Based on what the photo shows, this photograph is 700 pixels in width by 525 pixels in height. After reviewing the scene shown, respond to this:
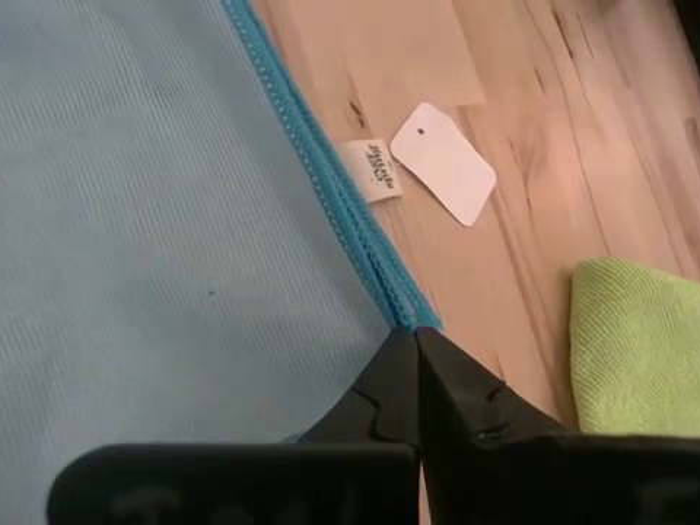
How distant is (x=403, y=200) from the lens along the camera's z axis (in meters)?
0.185

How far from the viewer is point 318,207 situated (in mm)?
163

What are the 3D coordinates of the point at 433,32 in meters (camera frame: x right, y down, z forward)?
(0.038, -0.104, 0.213)

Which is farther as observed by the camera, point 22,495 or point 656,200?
point 656,200

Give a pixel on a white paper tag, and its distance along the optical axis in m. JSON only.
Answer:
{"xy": [442, 162], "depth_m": 0.199}

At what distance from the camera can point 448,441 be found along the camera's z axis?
2.86 inches

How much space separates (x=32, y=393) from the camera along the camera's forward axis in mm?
119

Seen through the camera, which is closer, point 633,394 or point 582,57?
point 633,394

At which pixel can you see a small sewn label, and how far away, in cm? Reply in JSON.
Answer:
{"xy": [376, 166], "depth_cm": 18.2}

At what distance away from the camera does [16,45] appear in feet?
0.437

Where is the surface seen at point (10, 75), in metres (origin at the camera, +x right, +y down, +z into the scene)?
(-0.093, -0.052, 0.131)

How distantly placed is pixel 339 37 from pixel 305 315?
4.39 inches

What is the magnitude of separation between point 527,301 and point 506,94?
0.101m

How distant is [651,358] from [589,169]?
0.332ft

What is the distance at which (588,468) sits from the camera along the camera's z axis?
0.036 meters

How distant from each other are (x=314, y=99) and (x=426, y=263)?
7.5cm

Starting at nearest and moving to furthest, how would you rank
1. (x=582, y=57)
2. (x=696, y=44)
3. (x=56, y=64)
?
1. (x=56, y=64)
2. (x=582, y=57)
3. (x=696, y=44)

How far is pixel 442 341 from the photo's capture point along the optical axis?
95 mm

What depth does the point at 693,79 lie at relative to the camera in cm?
32.7
